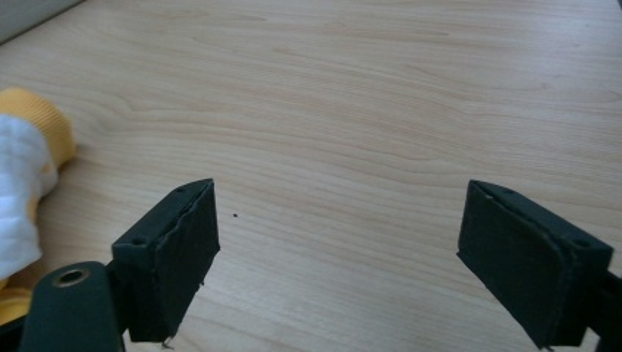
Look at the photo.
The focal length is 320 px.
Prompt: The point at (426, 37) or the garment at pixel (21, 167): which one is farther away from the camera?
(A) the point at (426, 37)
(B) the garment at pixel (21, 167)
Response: (A) the point at (426, 37)

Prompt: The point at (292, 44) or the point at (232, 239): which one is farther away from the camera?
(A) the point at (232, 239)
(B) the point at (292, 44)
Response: (B) the point at (292, 44)

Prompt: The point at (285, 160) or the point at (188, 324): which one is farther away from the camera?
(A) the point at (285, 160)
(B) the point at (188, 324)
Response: (A) the point at (285, 160)

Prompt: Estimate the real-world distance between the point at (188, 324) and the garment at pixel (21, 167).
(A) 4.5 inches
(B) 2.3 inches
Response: (A) 4.5 inches

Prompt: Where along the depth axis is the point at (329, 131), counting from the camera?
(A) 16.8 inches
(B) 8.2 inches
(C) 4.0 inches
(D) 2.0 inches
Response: (B) 8.2 inches

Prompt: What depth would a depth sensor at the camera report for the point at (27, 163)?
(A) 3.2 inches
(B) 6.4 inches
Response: (B) 6.4 inches

